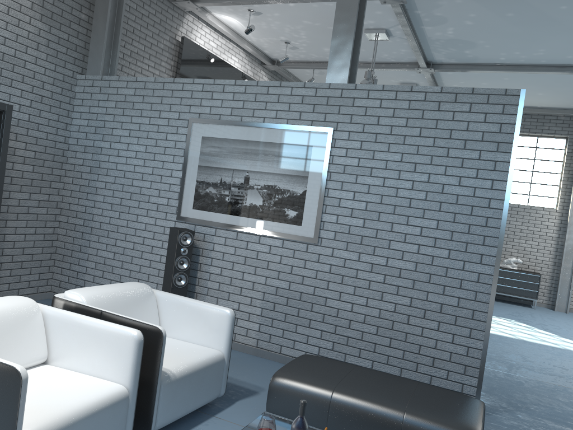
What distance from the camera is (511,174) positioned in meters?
3.73

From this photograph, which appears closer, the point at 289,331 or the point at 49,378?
the point at 49,378

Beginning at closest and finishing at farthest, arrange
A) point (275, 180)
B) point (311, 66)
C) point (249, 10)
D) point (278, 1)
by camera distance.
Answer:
point (275, 180) → point (278, 1) → point (249, 10) → point (311, 66)

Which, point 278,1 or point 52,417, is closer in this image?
point 52,417

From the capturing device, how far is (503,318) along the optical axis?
8152 millimetres

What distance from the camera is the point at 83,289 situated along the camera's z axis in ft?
10.3

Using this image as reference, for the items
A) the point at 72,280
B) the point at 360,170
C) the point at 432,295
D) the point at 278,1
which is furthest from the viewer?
the point at 278,1

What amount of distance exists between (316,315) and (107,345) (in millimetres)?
2083

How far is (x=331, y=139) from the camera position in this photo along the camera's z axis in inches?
168

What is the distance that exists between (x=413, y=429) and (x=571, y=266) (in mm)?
8476

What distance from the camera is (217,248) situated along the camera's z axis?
471 centimetres

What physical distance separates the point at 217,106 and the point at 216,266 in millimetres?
1535

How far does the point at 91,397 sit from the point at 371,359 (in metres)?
2.41

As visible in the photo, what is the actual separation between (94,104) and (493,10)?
4.72 m

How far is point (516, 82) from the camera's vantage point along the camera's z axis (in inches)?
337

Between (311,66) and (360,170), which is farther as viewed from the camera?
(311,66)

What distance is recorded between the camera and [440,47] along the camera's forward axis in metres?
7.36

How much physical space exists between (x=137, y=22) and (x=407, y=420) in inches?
218

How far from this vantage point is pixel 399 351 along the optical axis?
4016mm

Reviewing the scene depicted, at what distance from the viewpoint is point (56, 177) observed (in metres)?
5.41

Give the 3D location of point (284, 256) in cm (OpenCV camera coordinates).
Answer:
(-2, 37, 444)

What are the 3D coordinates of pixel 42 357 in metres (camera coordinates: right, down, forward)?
(-1.33, 0.77, 2.70)

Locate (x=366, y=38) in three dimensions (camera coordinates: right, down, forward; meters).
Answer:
(1.19, -2.64, 7.43)
